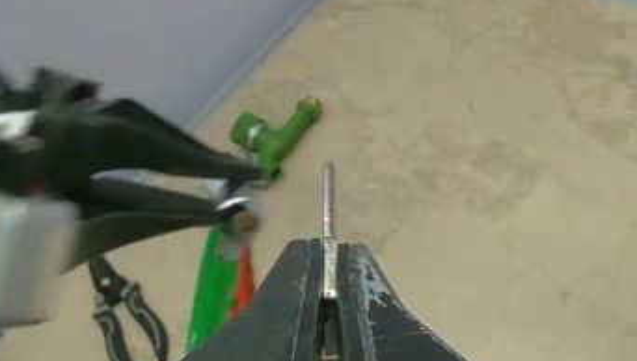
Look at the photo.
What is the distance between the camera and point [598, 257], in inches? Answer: Approx. 26.5 in.
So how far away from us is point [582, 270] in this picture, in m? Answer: Approx. 0.671 m.
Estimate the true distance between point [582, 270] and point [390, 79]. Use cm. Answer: Approx. 32.1 cm.
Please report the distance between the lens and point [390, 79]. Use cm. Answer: Approx. 89.2 cm.
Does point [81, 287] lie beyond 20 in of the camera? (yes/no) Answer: Yes.
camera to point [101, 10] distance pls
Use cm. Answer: Approx. 88.8 cm.
